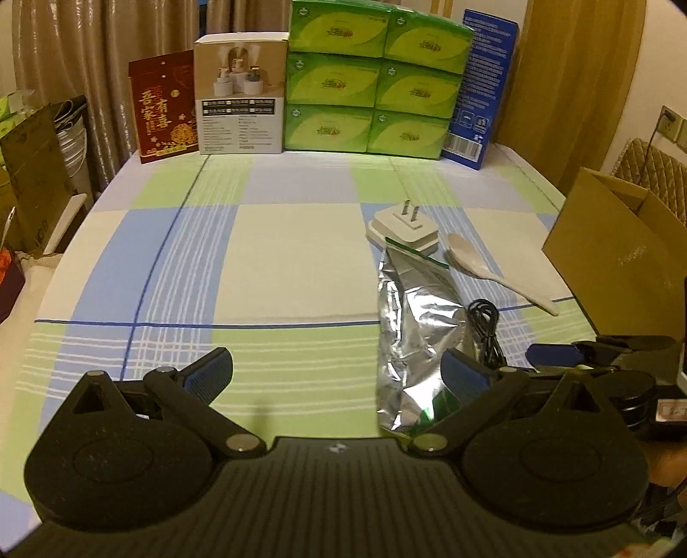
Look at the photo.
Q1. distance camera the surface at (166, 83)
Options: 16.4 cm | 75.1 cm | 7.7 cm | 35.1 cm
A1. 35.1 cm

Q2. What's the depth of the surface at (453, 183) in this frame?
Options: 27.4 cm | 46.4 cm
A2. 46.4 cm

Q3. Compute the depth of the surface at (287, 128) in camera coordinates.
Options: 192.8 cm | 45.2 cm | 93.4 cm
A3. 45.2 cm

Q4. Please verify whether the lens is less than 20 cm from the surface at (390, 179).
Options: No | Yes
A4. No

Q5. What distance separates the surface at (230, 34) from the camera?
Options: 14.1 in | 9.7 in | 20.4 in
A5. 14.1 in

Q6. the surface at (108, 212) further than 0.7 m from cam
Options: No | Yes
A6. No

